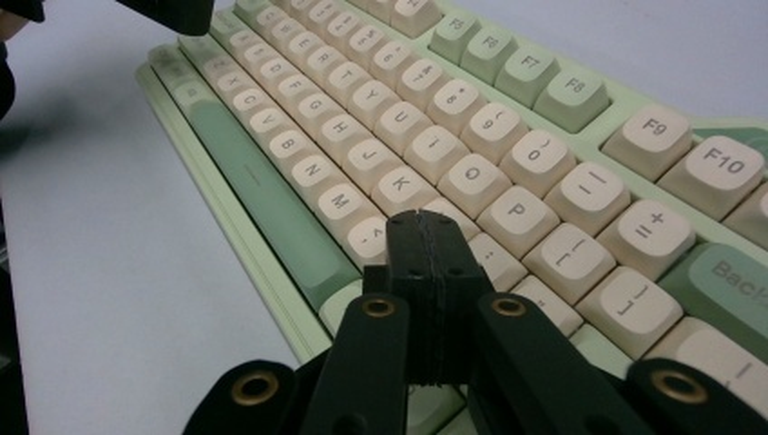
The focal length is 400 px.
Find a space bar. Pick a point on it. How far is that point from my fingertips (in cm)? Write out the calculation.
Where the fingertips would meet: pixel (414, 240), depth ≈ 11.2 cm
Space bar: pixel (317, 267), depth ≈ 12.2 cm
Ahead = object depth - fingertip depth = 12.2 - 11.2 = 1.0 cm
Right of the fingertips ≈ -2.9 cm
Down from the fingertips ≈ 0.9 cm
Total distance = √(ahead² + right² + down²) = √(1.0² + (-2.9)² + 0.9²) = 3.2 cm
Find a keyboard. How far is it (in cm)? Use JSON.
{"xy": [355, 111], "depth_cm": 15.8}
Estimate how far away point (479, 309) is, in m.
0.068
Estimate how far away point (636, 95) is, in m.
0.135
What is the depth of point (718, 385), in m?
0.054
